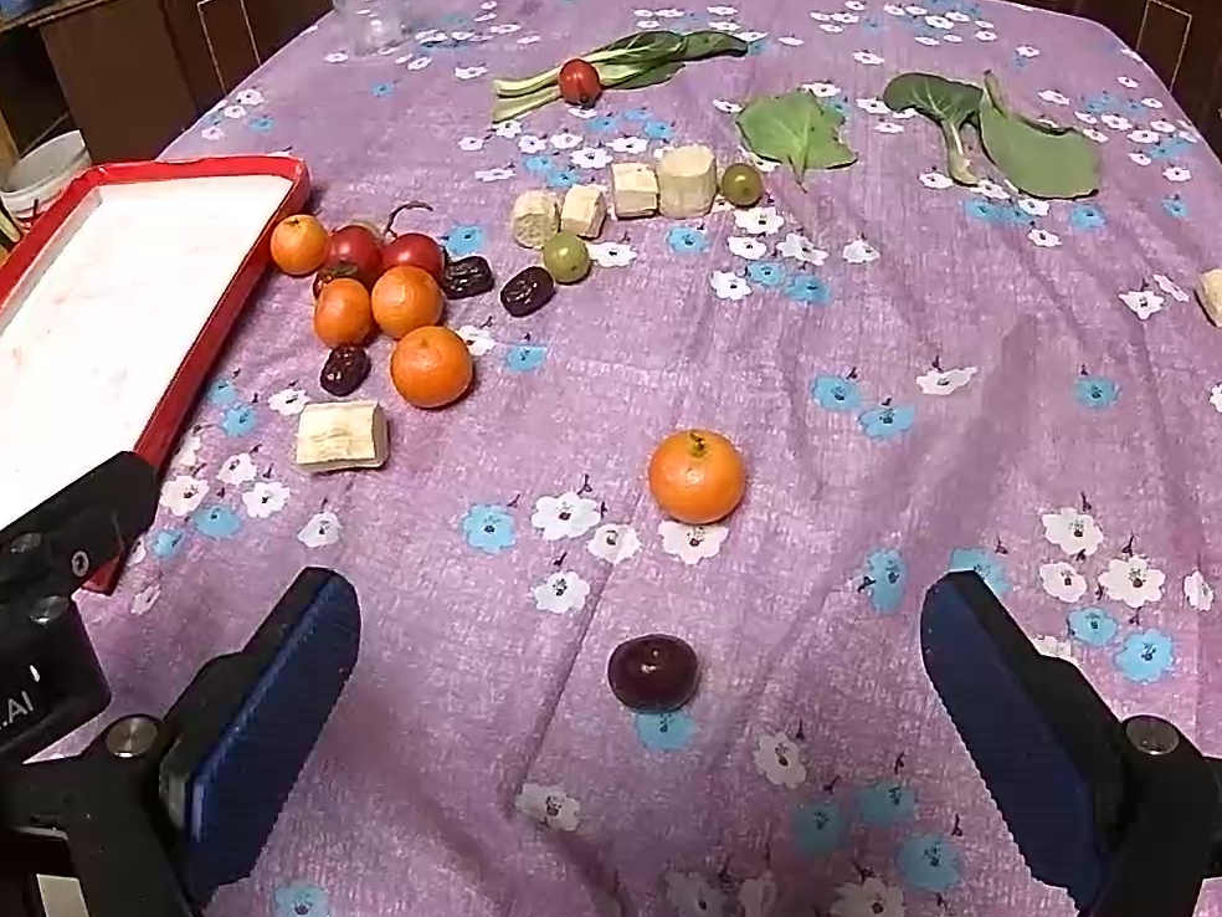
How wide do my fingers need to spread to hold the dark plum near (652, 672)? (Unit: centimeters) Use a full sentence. The breadth of the dark plum near (652, 672) is about 3.0 centimeters.
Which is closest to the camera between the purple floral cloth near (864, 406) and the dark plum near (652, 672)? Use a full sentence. Between the dark plum near (652, 672) and the purple floral cloth near (864, 406), the nearer to the camera turns out to be the dark plum.
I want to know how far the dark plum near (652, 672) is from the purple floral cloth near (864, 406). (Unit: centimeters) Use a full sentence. A string stretched from the dark plum near (652, 672) to the purple floral cloth near (864, 406) would measure 15.8 centimeters.
